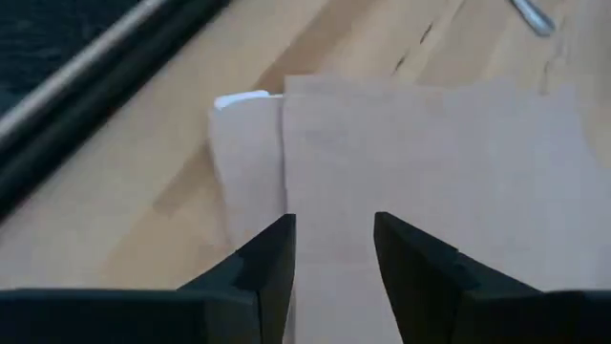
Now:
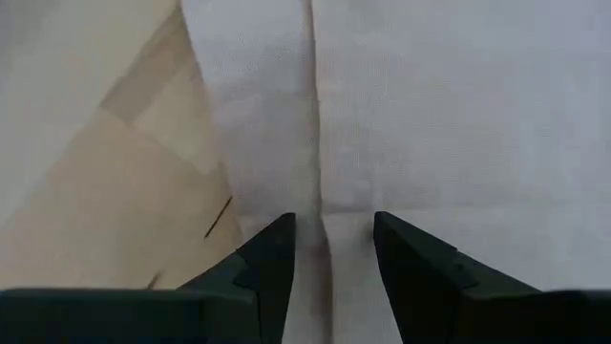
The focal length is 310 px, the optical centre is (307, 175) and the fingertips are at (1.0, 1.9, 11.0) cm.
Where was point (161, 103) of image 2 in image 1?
[191, 202]
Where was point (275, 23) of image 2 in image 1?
[261, 146]
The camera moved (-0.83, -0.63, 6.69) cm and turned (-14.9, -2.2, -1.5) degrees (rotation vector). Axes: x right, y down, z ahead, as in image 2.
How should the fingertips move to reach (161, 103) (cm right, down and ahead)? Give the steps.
Same point in image 1: (191, 202)
Lens distortion: small
Without the rotation = (191, 202) rotated by (14.9, 2.2, 1.5) degrees = (203, 118)
Parallax in x = 203 - 161 = 42 px
Pixels from centre = 203 - 307 = -104 px
Depth = (focal length * move right - pixels from centre * move ahead) / parallax = (310 * (-0.83) - (-104) * 6.69) / 42 = (-257.3 - (-695.76)) / 42 = 438.46 / 42 = 10.4 cm
Right of the camera = (x - centre x) * depth / focal length = (161 - 307) * 10.4 / 310 = -4.9 cm
Down from the camera = (y - centre y) * depth / focal length = (103 - 175) * 10.4 / 310 = -2.4 cm
Offset = (right, down, depth) - fingertips = (-4.9, -2.4, 10.4) - (1.0, 1.9, 11.0) = (-5.9, -4.3, -0.6) cm
Between the fingers? no
